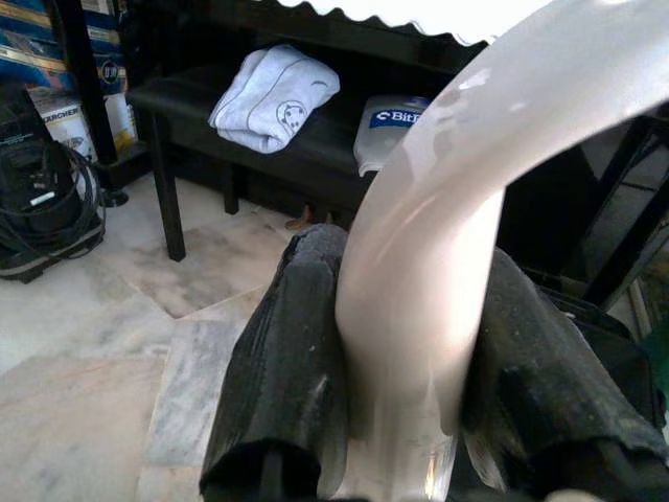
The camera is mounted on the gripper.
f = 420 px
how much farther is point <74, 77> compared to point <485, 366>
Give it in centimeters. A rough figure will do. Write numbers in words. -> One hundred one centimetres
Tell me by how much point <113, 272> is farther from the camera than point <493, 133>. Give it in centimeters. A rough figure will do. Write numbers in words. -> Ninety-eight centimetres
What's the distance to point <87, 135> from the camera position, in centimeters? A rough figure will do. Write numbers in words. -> One hundred eighteen centimetres
